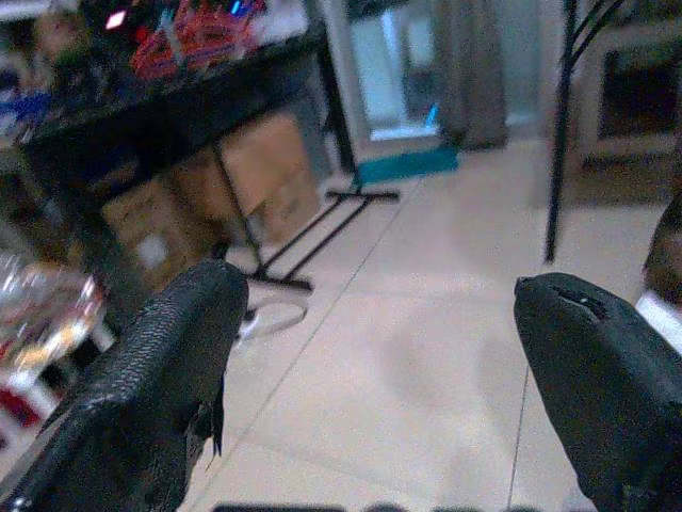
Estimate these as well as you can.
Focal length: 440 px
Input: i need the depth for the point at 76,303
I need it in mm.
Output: Approx. 1008 mm
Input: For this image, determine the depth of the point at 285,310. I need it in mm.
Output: Approx. 1313 mm
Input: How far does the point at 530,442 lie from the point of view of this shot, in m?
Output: Approx. 0.804 m
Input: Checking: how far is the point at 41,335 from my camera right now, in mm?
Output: Approx. 957 mm
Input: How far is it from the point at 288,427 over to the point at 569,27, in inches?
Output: Approx. 40.9 in
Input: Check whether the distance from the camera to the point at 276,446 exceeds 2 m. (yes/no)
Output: No
